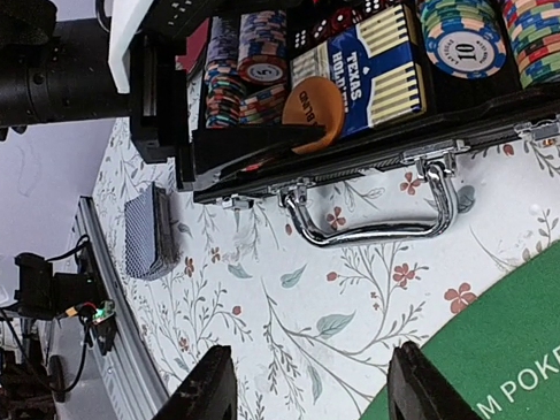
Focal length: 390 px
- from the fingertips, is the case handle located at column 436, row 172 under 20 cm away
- Yep
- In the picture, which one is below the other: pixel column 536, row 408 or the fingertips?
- Pixel column 536, row 408
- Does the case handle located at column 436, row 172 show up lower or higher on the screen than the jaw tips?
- Higher
